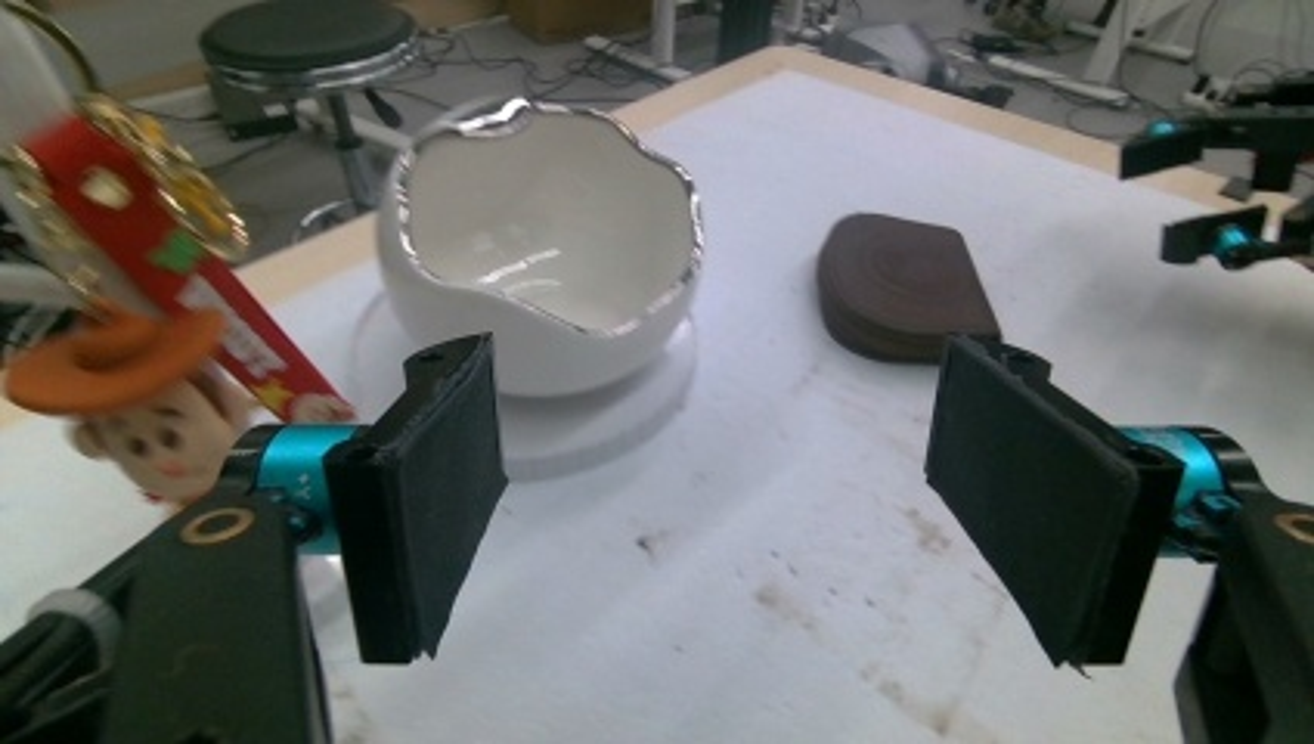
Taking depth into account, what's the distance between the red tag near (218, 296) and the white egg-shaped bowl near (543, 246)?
It comes to 17.3 centimeters.
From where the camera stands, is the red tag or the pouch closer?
The red tag sits closer.
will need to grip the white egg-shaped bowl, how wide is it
Close to 12.0 centimeters.
